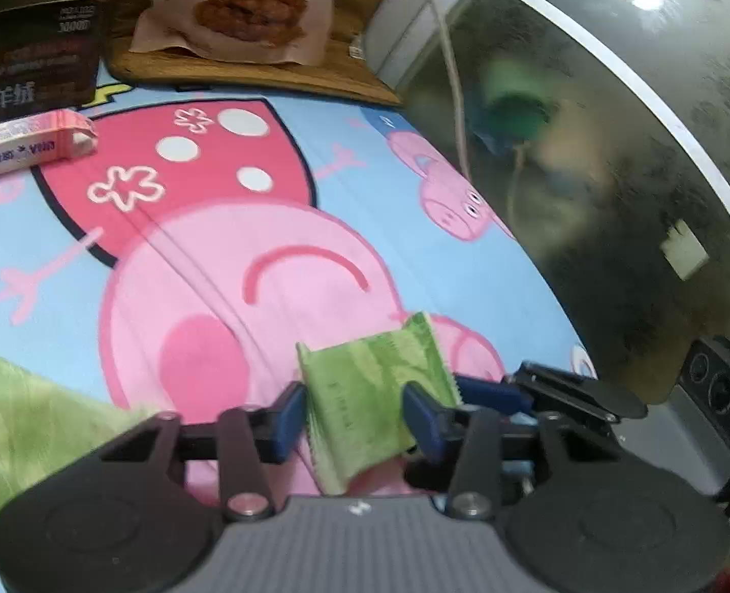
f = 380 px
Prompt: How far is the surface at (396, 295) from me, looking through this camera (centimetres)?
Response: Somewhere near 22.9 cm.

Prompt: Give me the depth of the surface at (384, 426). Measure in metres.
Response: Around 0.146 m.

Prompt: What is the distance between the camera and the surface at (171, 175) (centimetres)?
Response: Depth: 19.2 cm.

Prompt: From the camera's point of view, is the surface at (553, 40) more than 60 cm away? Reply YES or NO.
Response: NO.

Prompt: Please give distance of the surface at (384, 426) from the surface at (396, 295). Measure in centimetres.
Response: Estimated: 9.9 cm.

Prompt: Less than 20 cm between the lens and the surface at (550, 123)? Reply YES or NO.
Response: NO.

